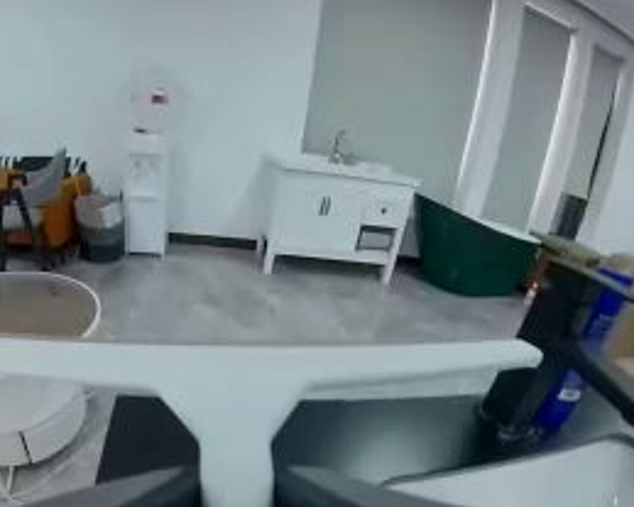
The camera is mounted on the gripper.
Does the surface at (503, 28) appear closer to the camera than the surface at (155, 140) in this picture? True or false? False
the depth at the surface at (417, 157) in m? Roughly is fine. 3.3m
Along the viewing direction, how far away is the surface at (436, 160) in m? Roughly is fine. 3.3m
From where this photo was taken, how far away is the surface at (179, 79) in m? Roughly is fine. 2.4m
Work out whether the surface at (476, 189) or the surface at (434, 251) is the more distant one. The surface at (476, 189)
